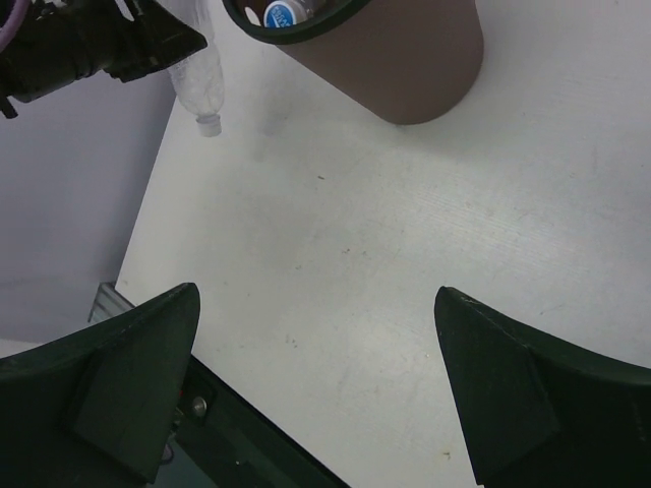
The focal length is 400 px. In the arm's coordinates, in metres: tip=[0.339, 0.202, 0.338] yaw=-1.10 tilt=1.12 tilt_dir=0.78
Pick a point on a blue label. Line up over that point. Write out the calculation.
Blue label: at (279, 15)
Spot straight below the gripper: (487, 301)
Gap right in the image ≈ -0.096 m
Gap up in the image ≈ 0.219 m
Image right, in the arm's axes = (cos(yaw), sin(yaw)) = (cos(-1.10), sin(-1.10)) = (0.454, -0.891)
Image up, in the arm's axes = (-sin(yaw), cos(yaw)) = (0.891, 0.454)
Move = gap right × image right + gap up × image up = -0.096 × (0.454, -0.891) + 0.219 × (0.891, 0.454) = (0.152, 0.185) m
Goal = tip + move = (0.339, 0.202) + (0.152, 0.185) = (0.491, 0.387) m
Distance to move = √(0.152² + 0.185²) = 0.239 m
Already lined up (within 0.02 m)? 0.239 ≥ 0.02, so no
